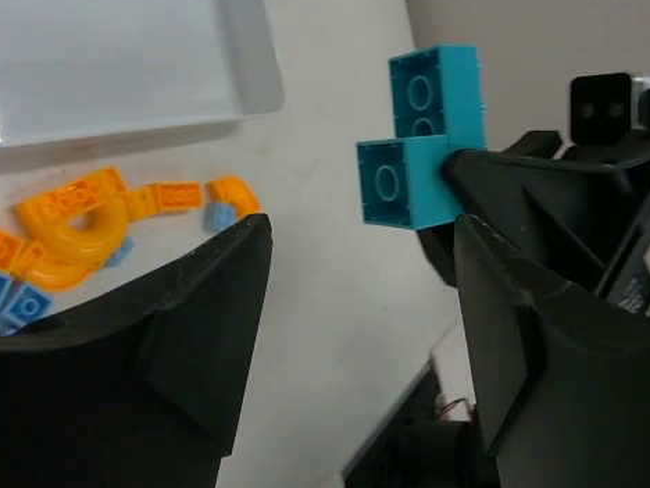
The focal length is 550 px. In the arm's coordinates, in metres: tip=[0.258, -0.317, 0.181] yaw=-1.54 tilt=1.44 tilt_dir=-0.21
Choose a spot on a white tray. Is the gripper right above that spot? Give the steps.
White tray: pixel (104, 4)
Where the gripper would land: (20, 285)
Gap right in the image ≈ 0.009 m
Gap up in the image ≈ 0.154 m
Image right, in the arm's axes = (cos(yaw), sin(yaw)) = (cos(-1.54), sin(-1.54)) = (0.031, -1.000)
Image up, in the arm's axes = (-sin(yaw), cos(yaw)) = (1.000, 0.031)
Move = gap right × image right + gap up × image up = 0.009 × (0.031, -1.000) + 0.154 × (1.000, 0.031) = (0.154, -0.004) m
Goal = tip + move = (0.258, -0.317) + (0.154, -0.004) = (0.412, -0.321) m
Length of the move = √(0.154² + (-0.004)²) = 0.154 m
Lined up (within 0.02 m)? 0.154 ≥ 0.02, so no
